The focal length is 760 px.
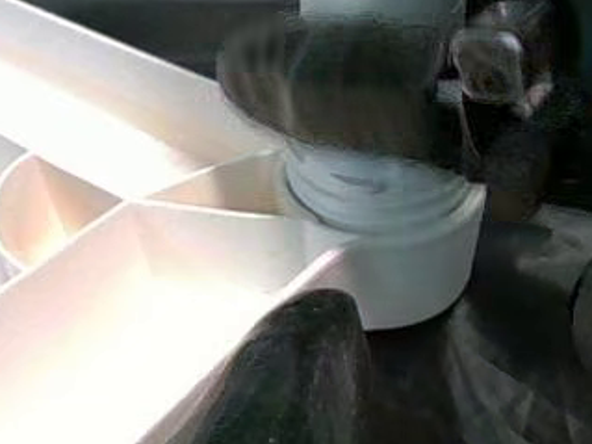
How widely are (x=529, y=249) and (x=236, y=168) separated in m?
0.077

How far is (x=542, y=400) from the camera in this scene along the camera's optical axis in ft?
0.500

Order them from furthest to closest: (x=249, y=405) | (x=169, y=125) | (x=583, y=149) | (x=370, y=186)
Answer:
(x=169, y=125), (x=370, y=186), (x=583, y=149), (x=249, y=405)

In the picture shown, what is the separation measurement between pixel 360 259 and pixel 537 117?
53 mm

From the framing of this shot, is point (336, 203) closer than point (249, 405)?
No

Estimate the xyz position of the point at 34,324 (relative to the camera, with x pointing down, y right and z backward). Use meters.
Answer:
(0.018, -0.045, -0.139)

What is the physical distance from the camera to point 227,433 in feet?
0.217

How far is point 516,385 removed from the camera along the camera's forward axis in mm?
156

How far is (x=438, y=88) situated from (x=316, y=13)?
0.034m

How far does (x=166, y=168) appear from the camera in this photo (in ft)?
0.657

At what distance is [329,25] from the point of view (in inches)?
4.97

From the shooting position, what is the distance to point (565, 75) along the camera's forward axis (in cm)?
10.6

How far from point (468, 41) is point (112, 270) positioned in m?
0.085

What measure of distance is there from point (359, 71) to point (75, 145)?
0.369 feet

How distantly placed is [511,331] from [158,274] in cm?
7.9

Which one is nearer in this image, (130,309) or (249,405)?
(249,405)

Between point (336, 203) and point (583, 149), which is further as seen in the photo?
point (336, 203)

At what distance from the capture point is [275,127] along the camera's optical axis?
0.138 meters

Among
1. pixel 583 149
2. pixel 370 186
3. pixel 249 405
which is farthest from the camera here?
pixel 370 186

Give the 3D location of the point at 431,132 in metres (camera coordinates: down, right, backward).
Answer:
(-0.014, 0.021, -0.115)

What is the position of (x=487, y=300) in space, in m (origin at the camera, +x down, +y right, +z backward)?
(0.019, 0.046, -0.175)

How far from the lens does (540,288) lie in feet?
0.580

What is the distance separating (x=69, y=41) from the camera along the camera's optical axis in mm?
217
